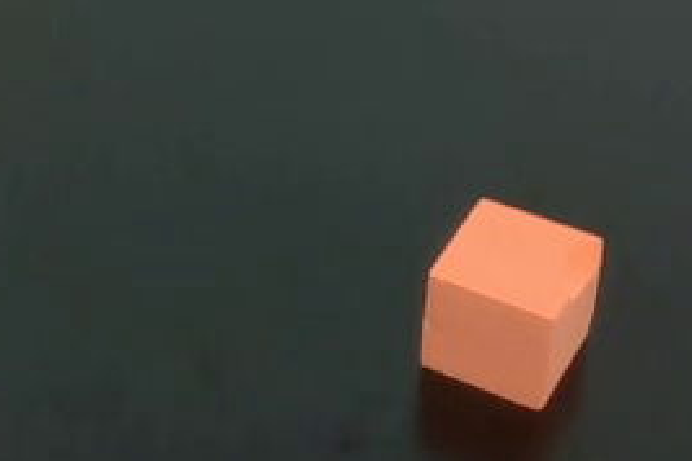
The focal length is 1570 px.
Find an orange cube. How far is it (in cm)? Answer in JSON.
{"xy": [514, 301], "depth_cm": 41.8}
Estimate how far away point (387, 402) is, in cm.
43.5
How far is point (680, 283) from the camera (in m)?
0.464
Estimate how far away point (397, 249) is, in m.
0.481
